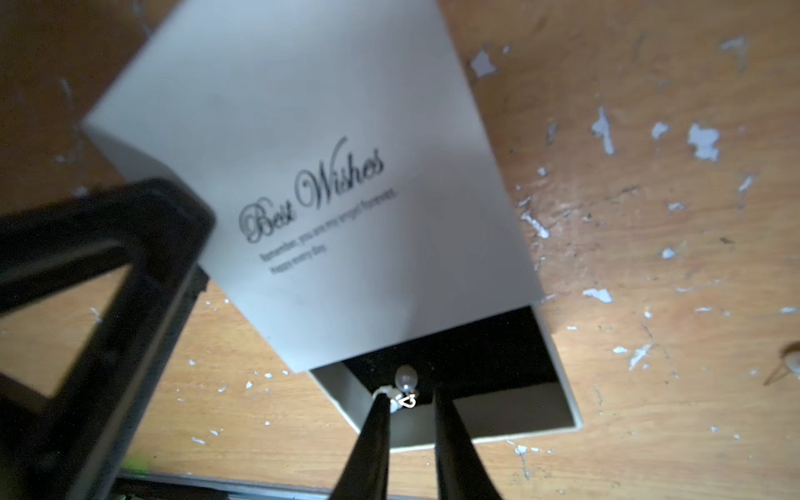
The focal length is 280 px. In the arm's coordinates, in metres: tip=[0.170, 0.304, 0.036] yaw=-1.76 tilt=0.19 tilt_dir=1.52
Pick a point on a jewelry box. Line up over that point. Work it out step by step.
Jewelry box: pixel (303, 173)
Spot straight below the gripper: (420, 383)
Gap right in the picture ≈ -0.025 m
Gap up in the picture ≈ 0.075 m
Picture right, in the arm's axes = (cos(yaw), sin(yaw)) = (cos(-1.76), sin(-1.76)) = (-0.188, -0.982)
Picture up, in the arm's axes = (-sin(yaw), cos(yaw)) = (0.982, -0.188)
Move = gap right × picture right + gap up × picture up = -0.025 × (-0.188, -0.982) + 0.075 × (0.982, -0.188) = (0.078, 0.010) m
New position = tip + move = (0.170, 0.304) + (0.078, 0.010) = (0.248, 0.314) m
Distance to move = √(0.078² + 0.010²) = 0.079 m
Already lined up (within 0.02 m)? 0.079 ≥ 0.02, so no
